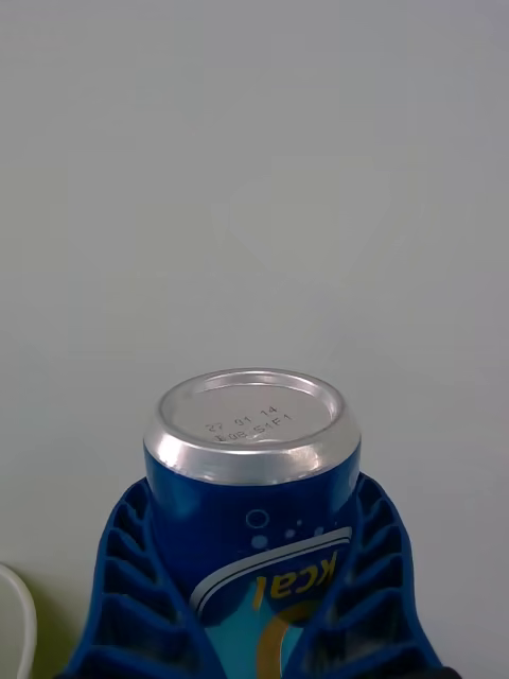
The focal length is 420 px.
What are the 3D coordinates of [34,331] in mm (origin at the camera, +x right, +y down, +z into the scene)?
(-118, -6, 226)

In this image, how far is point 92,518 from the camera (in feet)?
0.853

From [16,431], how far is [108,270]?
0.392 ft

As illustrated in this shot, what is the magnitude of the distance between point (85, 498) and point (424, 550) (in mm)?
197

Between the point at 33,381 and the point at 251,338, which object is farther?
the point at 33,381

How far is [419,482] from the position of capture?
8.14 inches

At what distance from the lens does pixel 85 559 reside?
275mm

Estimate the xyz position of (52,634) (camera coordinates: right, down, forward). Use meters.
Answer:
(-0.140, 0.207, 0.292)

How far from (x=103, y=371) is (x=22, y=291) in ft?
0.203

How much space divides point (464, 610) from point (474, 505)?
0.066 meters

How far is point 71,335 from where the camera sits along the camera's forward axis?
0.223 meters

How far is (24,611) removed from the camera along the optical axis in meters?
0.263

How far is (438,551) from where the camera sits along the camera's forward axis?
21.4 cm

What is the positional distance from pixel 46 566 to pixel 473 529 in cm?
27.1

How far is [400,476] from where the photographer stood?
20.8 cm

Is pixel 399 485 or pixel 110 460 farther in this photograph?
pixel 110 460

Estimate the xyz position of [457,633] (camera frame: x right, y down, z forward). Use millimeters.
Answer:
(115, 162, 229)

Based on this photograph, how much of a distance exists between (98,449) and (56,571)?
11.5cm

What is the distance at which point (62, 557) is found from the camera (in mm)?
279

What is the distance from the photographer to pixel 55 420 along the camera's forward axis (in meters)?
0.240

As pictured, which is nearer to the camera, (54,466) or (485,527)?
(485,527)
